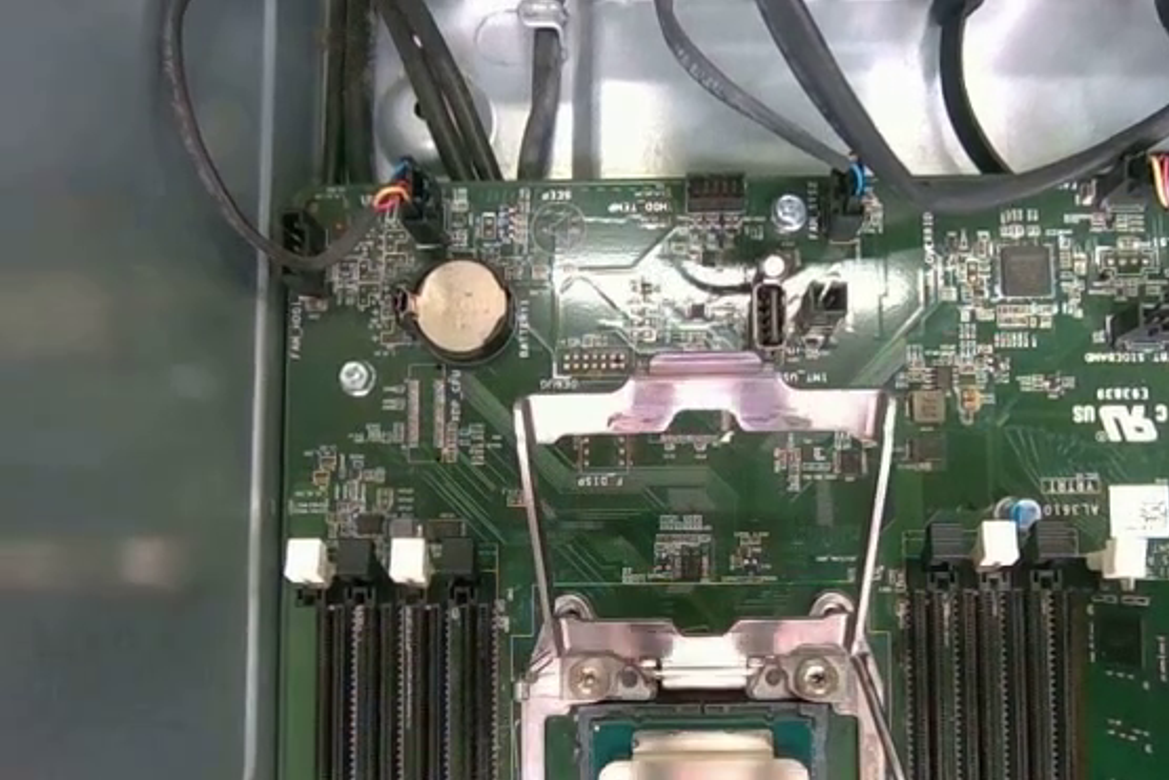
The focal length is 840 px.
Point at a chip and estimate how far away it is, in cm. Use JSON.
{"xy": [1024, 265], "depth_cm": 18.1}
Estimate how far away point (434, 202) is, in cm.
17.7
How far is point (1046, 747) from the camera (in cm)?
17.0
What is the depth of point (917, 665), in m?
0.174
